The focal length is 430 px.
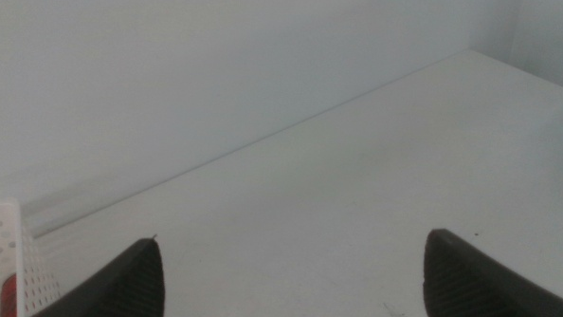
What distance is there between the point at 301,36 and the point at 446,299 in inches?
22.96

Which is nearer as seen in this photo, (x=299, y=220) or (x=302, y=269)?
(x=302, y=269)

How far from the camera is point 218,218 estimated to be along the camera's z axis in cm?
59.4

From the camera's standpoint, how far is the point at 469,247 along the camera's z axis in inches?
4.08

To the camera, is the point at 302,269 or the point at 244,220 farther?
the point at 244,220

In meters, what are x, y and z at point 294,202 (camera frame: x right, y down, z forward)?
(0.018, 0.062, 0.598)

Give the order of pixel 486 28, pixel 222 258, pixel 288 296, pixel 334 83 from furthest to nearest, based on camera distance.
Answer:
pixel 486 28 → pixel 334 83 → pixel 222 258 → pixel 288 296

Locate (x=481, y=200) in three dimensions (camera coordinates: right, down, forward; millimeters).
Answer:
(257, 54, 554)

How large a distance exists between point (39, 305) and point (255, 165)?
0.344 m

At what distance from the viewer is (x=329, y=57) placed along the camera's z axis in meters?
0.694

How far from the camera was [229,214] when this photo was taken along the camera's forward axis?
0.598 m

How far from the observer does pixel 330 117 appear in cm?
73.9

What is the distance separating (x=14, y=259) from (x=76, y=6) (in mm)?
292

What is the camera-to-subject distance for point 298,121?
29.03 inches

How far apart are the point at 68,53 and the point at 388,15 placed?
483 mm

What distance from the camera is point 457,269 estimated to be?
0.322 ft

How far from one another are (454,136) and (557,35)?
390 millimetres

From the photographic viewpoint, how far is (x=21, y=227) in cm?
44.0

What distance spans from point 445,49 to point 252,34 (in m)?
0.421

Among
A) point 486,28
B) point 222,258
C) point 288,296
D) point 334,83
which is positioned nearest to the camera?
point 288,296

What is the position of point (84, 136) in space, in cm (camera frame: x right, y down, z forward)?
(-25.7, -2.9, 56.6)

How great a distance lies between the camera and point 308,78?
0.697 metres

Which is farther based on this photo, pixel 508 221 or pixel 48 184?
pixel 48 184
